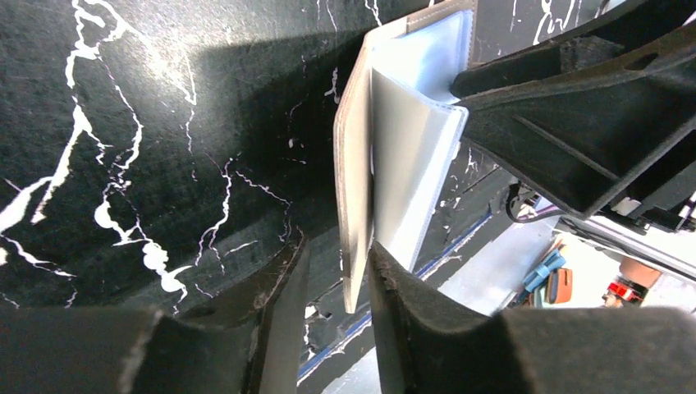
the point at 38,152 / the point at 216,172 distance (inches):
2.1
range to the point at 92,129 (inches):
4.0
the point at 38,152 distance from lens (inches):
3.8
